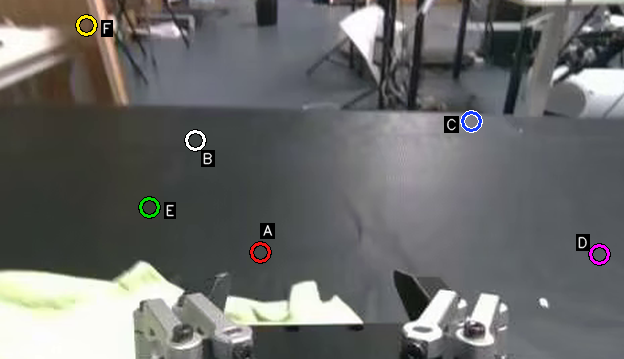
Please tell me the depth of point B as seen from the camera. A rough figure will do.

Point B sits 20 inches from the camera.

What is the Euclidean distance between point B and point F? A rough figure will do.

distance from point B to point F is roughly 32 inches

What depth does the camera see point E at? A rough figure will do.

The range from the camera to point E is 15 inches.

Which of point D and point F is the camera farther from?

Of point D and point F, the one sitting further away is point F.

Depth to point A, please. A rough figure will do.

In camera coordinates, point A has a depth of 13 inches.

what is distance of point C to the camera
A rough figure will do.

Judging by eye, point C is 21 inches from the camera.

